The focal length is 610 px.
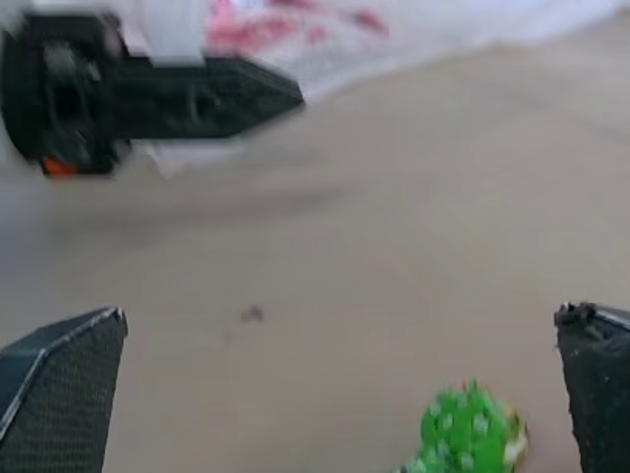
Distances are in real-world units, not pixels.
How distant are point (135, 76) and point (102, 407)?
15.8 centimetres

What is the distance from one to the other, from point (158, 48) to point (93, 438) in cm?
21.7

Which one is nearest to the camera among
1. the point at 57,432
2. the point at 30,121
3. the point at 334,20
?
the point at 57,432

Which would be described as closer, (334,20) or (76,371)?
(76,371)

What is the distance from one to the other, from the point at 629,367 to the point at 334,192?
0.694 ft

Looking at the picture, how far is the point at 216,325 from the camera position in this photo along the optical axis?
21.4 centimetres

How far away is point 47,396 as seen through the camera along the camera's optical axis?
0.227 feet

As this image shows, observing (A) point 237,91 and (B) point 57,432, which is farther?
(A) point 237,91

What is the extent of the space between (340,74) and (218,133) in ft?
0.655

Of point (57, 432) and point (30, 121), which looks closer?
point (57, 432)

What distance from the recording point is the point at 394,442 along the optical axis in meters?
0.164

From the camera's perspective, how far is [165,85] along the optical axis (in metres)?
0.219

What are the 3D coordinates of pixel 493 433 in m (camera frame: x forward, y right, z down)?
(0.148, 0.043, 0.048)

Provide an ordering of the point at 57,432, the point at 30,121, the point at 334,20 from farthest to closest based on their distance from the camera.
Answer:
1. the point at 334,20
2. the point at 30,121
3. the point at 57,432

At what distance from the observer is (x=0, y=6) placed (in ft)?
0.690

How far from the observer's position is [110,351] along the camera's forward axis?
0.092 m

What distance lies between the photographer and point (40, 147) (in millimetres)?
226

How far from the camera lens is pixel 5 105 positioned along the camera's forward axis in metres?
0.215

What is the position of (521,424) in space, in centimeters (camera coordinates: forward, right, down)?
(15.0, 5.1, 4.6)

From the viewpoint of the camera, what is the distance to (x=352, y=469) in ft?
0.517

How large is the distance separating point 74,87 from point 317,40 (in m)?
0.217

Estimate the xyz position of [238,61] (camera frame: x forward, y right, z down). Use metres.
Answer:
(0.223, -0.028, -0.063)

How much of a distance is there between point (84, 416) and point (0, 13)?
0.183 metres
